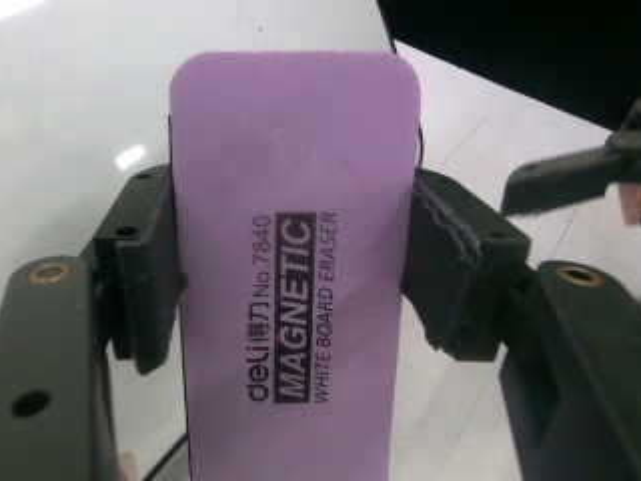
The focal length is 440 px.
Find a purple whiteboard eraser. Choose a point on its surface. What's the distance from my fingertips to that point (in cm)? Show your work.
Where the fingertips would meet: at (279, 221), depth ≈ 10.8 cm
Purple whiteboard eraser: at (293, 123), depth ≈ 9.0 cm
Ahead = object depth - fingertip depth = 9.0 - 10.8 = -1.8 cm
Right of the fingertips ≈ 0.2 cm
Down from the fingertips ≈ -2.0 cm
Total distance = sqrt(ahead^2 + right^2 + down^2) = sqrt((-1.8)^2 + 0.2^2 + (-2.0)^2) = 2.7 cm
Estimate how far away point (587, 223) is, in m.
0.310
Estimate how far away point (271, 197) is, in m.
0.094
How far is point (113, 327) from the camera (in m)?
0.079
